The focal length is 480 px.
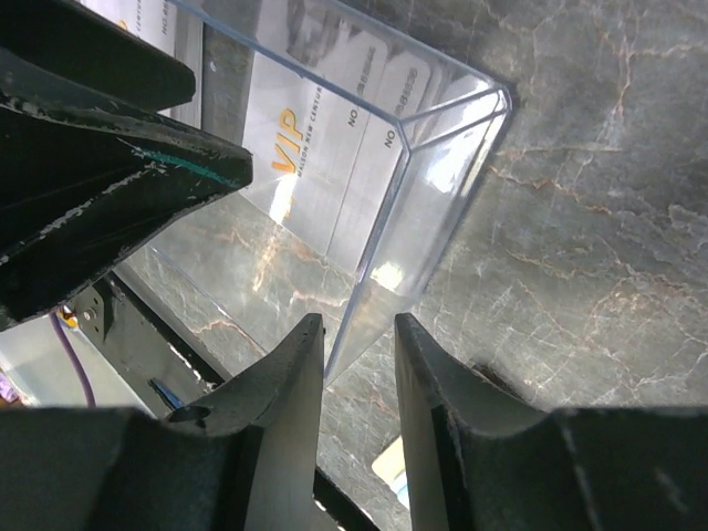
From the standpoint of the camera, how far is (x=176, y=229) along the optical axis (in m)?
0.289

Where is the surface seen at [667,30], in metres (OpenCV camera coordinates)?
(0.075, -0.056, 0.112)

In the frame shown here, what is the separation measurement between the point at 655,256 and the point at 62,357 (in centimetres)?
60.9

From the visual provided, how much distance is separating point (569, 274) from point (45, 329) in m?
0.586

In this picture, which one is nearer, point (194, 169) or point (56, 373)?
point (194, 169)

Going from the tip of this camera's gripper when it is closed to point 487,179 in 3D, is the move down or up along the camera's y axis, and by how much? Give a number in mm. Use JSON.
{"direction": "up", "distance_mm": 46}

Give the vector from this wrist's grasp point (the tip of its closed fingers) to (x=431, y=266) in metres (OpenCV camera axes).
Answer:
(0.028, -0.017, 0.034)

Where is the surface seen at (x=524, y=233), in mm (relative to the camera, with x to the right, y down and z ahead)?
(56, -10, 155)

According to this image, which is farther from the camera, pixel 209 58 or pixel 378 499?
pixel 378 499

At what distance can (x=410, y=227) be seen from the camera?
7.03 inches

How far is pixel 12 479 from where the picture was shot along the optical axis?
0.031m

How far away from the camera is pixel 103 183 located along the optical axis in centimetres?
12.3

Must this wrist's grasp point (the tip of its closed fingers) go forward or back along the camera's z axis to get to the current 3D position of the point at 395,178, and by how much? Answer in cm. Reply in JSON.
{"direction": "forward", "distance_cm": 1.9}

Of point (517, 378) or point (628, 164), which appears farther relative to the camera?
point (517, 378)

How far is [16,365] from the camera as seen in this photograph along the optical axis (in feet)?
2.428

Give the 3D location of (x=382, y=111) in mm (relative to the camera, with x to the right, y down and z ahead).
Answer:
(9, -50, 154)

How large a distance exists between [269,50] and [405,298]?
109 millimetres

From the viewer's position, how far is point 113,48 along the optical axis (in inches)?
6.00

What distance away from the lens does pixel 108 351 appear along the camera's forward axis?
17.05 inches

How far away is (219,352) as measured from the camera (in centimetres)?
32.0

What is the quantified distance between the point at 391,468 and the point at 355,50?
0.650 feet

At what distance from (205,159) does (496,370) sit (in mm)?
129

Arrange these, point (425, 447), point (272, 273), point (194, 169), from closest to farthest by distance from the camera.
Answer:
1. point (425, 447)
2. point (194, 169)
3. point (272, 273)

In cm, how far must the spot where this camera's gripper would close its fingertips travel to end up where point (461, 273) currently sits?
4.9

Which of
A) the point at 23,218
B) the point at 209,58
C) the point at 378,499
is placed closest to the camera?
the point at 23,218

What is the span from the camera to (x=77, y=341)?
0.486 meters

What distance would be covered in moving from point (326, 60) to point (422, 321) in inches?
4.18
